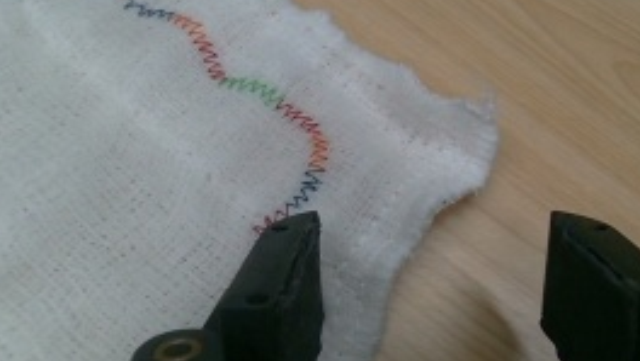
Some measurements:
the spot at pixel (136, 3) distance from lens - 14.5 centimeters
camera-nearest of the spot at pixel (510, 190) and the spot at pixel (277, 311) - the spot at pixel (277, 311)
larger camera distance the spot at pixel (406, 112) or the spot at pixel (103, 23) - the spot at pixel (103, 23)
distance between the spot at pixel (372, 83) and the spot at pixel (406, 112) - 1.3 centimeters
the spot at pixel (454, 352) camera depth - 10.7 centimeters
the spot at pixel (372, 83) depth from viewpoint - 12.6 centimeters
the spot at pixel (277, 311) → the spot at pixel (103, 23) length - 10.5 centimeters
